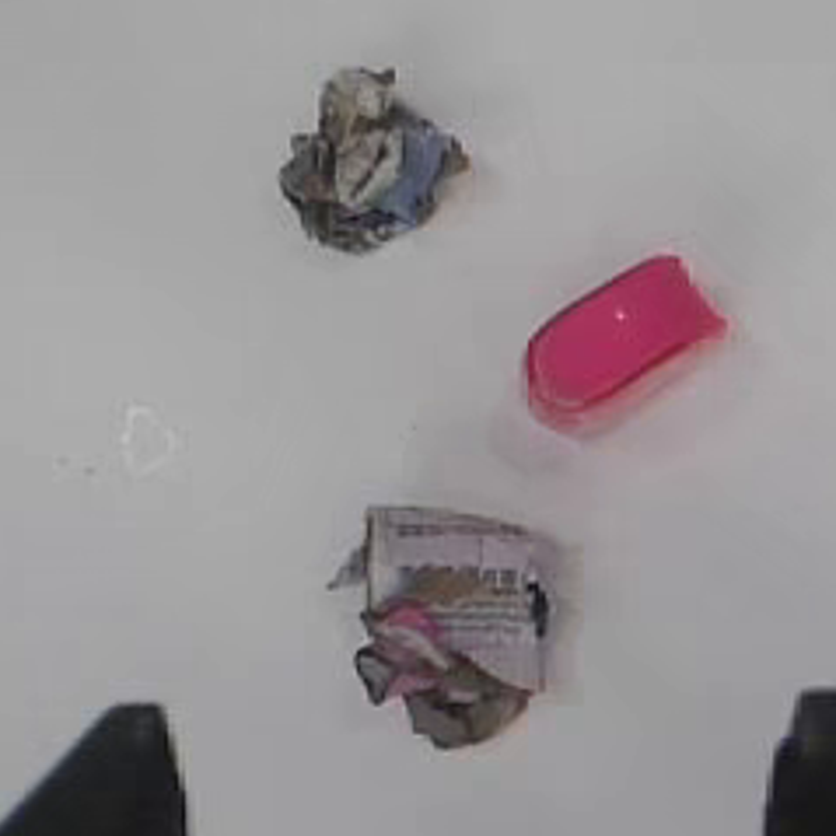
Find the true width of the pink sharpener @ [620, 337]. No need to be exact. Say it as you would aloud. Twenty millimetres.
Report the longest visible dimension of the pink sharpener @ [620, 337]. No need to be exact. Say it as you would aloud. Thirty-nine millimetres.
How far off is the pink sharpener @ [620, 337] from whoever took this picture? No need to be exact. Say it as you would aloud. Three hundred twelve millimetres.
